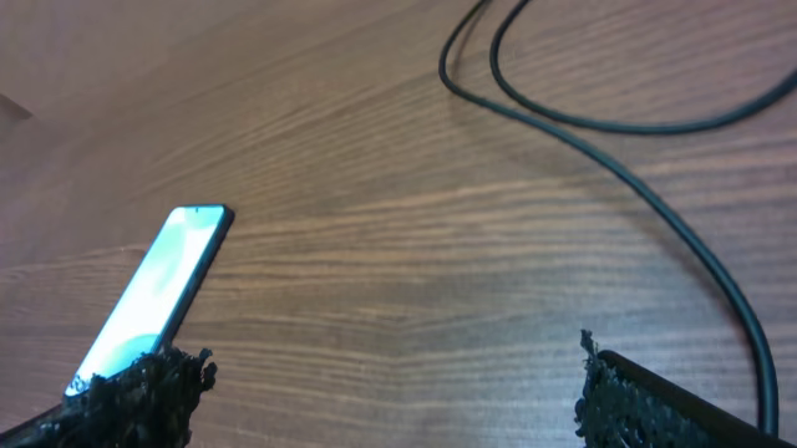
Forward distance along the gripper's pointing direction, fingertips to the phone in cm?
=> 15.8
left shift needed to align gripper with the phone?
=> Yep
